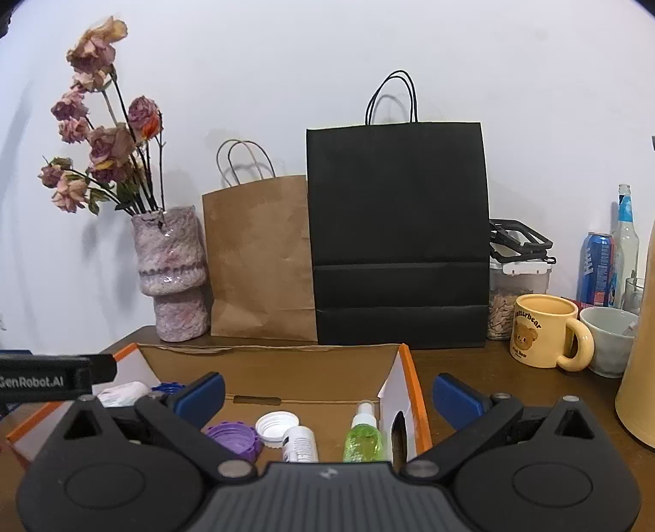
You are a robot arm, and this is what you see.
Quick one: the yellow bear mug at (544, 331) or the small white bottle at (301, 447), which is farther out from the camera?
yellow bear mug

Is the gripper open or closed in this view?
It is open.

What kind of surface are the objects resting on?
They are on a dark brown tabletop against a plain white wall.

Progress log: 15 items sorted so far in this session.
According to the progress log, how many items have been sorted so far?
15 items

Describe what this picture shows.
A gripper with blue pads is in front of an open cardboard box holding small bottles and lids, with a vase of flowers, two paper bags, a yellow bear mug and other containers behind it.

